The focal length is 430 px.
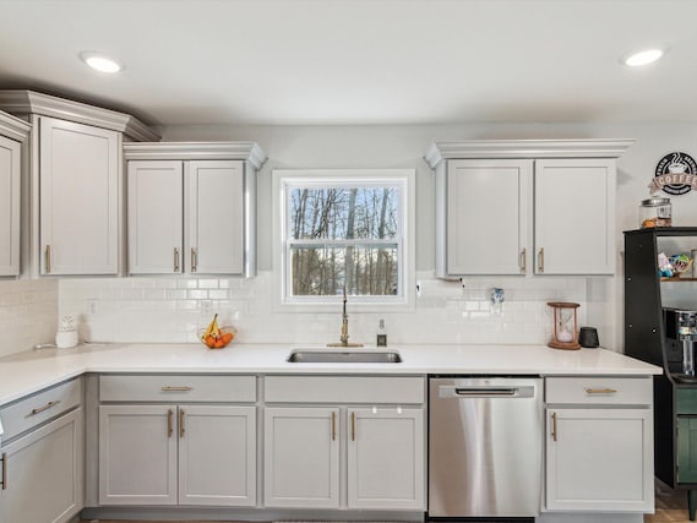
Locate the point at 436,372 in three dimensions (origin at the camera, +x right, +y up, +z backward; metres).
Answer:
(0.48, -0.61, -2.34)

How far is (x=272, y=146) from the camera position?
304 cm

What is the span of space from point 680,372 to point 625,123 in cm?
169

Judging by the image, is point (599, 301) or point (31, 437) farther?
point (599, 301)

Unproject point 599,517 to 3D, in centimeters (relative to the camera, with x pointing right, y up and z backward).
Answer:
(143, -146, -245)

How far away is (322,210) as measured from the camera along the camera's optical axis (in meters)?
3.14

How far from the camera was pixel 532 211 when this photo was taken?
2693mm

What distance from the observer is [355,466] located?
236 centimetres

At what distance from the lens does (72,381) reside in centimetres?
228

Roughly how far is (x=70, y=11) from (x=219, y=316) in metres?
1.94

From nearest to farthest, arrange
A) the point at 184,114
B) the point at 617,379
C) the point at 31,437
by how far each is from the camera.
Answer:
the point at 31,437, the point at 617,379, the point at 184,114

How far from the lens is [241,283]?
303 centimetres

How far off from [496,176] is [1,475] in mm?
2934

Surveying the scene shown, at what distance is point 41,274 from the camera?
237 centimetres

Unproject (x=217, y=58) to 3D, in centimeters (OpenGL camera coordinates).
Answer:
(-63, 97, -205)

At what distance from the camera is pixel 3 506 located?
1816mm

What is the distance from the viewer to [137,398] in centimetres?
237

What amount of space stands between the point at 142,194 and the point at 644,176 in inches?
133

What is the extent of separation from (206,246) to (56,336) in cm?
118

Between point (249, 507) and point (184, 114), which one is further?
point (184, 114)

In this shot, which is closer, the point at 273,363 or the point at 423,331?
the point at 273,363

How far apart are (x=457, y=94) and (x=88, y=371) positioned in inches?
102

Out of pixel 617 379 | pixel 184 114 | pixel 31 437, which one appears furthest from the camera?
pixel 184 114
